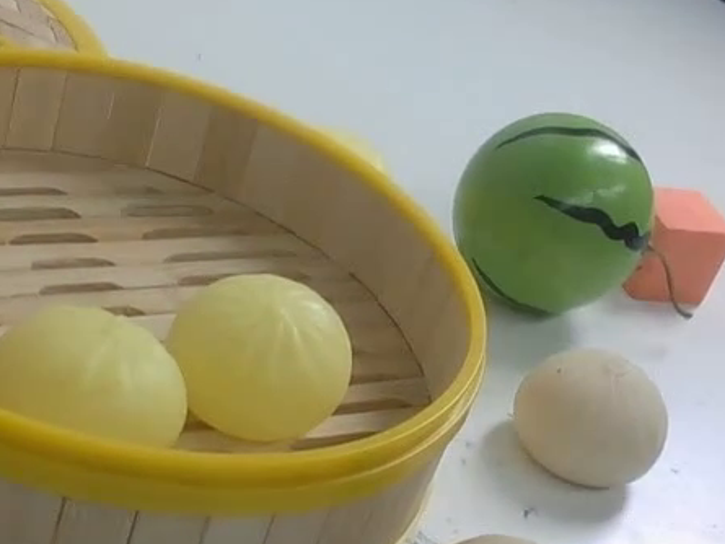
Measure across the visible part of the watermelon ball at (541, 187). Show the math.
Real span ≈ 7.4 cm
Endpoints: (510, 124), (597, 297)
Span in the image = √((597 − 510)² + (297 − 124)²) = 194 px
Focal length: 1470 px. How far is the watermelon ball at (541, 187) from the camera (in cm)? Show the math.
Depth = focal length × real span / span in the image = 1470 × 7.4 / 194 = 56.1 cm
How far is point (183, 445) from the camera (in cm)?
41.7
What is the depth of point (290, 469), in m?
0.36
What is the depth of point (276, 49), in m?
0.74
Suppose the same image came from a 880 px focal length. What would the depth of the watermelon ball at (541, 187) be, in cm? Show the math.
Depth = focal length × real span / span in the image = 880 × 7.4 / 194 = 33.6 cm
